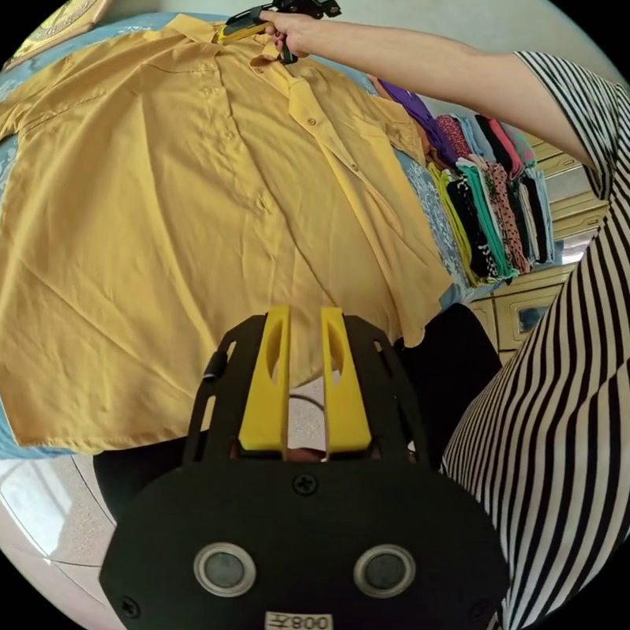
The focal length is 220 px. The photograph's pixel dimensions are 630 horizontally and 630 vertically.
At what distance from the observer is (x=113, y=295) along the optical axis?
0.123 meters

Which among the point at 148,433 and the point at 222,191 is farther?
the point at 222,191

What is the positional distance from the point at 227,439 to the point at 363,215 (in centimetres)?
30.1

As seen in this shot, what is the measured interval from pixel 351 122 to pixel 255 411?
1.665 feet

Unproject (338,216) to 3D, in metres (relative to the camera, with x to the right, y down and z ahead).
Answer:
(0.031, -0.126, 0.269)

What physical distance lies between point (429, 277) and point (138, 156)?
42.9 cm

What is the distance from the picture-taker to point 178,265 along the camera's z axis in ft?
0.510

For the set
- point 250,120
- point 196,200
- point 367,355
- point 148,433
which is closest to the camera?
point 367,355

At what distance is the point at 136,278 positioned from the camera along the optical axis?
0.442 ft

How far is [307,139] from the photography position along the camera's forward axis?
10.54 inches

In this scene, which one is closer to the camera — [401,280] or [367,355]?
[367,355]

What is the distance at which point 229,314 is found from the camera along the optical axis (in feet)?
0.576

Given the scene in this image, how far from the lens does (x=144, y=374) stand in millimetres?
127

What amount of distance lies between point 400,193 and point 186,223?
370 mm

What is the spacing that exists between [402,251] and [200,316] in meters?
0.290

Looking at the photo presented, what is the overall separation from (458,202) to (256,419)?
0.712 metres

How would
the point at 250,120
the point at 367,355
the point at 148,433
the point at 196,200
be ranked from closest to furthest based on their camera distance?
the point at 367,355, the point at 148,433, the point at 196,200, the point at 250,120

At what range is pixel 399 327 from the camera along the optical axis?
11.91 inches

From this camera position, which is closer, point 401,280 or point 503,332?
point 401,280

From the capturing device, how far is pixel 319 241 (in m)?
0.244

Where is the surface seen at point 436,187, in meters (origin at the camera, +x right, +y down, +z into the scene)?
(0.357, -0.368, 0.530)

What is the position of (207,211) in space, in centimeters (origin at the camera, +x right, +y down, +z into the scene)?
(-9.8, -9.5, 17.7)

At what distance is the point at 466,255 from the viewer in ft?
1.725
